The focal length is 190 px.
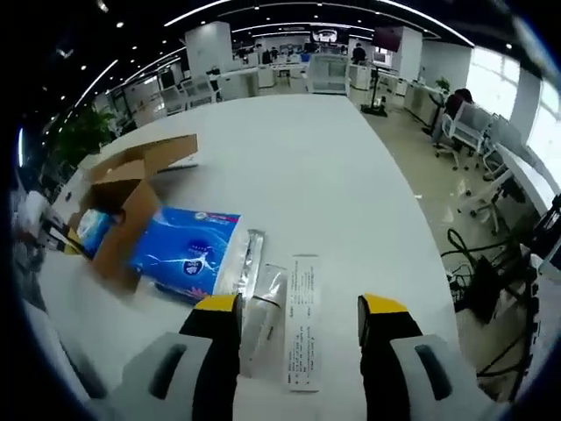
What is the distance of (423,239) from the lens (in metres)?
0.233

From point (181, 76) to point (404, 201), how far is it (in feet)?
21.120

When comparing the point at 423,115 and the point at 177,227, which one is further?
the point at 423,115

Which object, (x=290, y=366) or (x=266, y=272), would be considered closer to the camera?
(x=290, y=366)

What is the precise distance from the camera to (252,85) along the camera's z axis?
2886 mm

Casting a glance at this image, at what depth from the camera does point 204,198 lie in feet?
1.010

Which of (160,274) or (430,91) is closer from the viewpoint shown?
(160,274)

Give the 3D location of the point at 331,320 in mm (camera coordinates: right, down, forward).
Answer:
(42, 117, 176)

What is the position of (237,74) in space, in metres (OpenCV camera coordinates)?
(-0.923, -2.266, 2.285)

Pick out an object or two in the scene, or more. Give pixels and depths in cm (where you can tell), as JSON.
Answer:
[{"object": "pack", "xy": [90, 230]}, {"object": "white printed paper strip", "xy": [302, 325], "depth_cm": 12.3}, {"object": "box", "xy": [127, 189]}, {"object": "clear plastic strip", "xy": [250, 263]}]

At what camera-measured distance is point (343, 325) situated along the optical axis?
171 millimetres

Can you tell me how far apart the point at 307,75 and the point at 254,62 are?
386.6 cm

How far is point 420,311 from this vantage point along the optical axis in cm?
16.6

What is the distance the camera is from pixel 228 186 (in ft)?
1.065

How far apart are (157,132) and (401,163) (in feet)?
7.450

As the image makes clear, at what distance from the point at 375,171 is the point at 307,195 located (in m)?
0.157

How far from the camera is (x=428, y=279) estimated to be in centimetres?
19.2

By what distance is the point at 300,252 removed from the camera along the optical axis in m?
0.234
